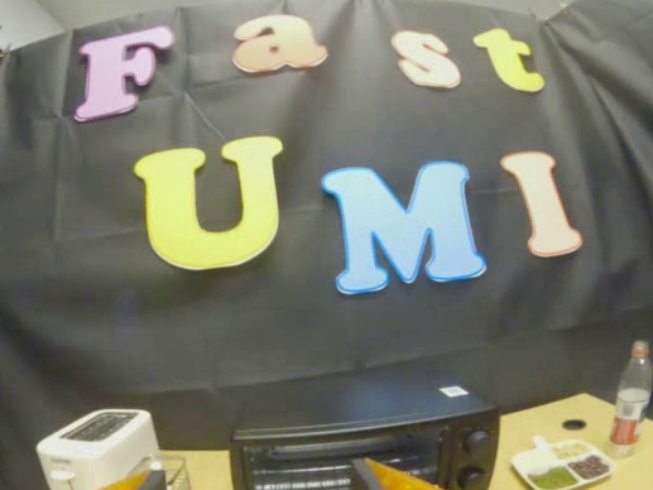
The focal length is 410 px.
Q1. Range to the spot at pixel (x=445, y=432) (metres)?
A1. 0.463 metres.

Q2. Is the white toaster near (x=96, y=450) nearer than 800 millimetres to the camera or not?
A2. Yes.

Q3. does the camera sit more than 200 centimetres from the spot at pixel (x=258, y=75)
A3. No.

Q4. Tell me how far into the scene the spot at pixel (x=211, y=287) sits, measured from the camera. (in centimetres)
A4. 85.5 centimetres.

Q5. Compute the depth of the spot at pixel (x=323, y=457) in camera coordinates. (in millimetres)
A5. 614 millimetres.

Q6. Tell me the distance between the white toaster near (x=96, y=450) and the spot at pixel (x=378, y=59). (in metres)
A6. 1.219 metres.

